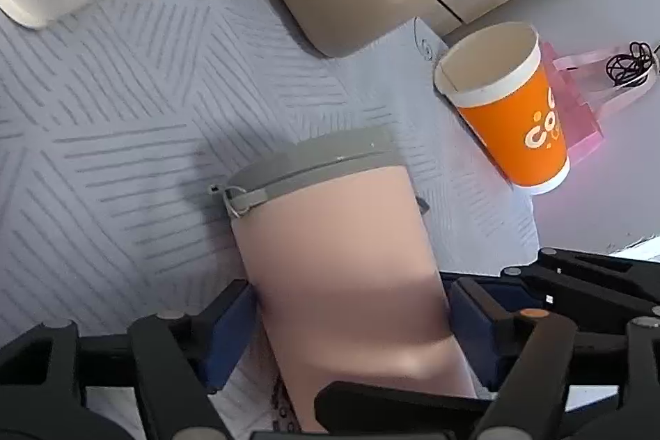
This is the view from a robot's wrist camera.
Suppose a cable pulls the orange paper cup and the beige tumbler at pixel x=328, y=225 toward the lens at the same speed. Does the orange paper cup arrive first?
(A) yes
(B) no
B
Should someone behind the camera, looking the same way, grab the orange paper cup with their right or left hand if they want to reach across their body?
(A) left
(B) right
A
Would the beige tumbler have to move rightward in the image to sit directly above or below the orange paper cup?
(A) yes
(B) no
A
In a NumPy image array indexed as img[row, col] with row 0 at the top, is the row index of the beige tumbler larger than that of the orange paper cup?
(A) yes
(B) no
A
